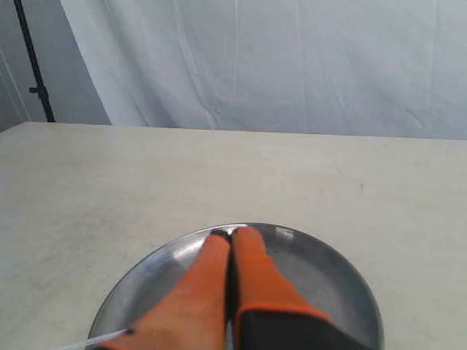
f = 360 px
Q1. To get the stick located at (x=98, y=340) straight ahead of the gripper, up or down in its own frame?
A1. down

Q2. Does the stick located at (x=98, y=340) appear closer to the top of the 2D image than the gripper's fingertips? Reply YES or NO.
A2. NO

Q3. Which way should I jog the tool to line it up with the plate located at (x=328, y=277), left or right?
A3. right

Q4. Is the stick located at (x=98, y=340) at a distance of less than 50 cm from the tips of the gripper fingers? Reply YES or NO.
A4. YES

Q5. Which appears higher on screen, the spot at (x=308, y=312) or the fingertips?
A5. the fingertips

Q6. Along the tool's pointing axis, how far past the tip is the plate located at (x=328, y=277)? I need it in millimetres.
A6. roughly 199 mm

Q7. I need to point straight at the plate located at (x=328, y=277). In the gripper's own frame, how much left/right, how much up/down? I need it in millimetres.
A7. 100 mm right, 168 mm down

